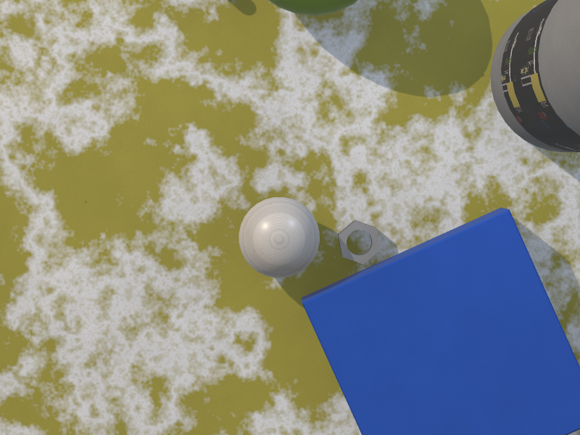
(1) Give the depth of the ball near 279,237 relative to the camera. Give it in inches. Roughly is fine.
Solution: 30 in
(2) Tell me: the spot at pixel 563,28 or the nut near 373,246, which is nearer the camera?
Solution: the spot at pixel 563,28
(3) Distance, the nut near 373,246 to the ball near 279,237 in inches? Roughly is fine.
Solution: 2 in
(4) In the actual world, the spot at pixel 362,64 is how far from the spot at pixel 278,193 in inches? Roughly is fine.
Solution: 3 in
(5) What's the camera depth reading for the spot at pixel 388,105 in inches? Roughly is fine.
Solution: 31 in
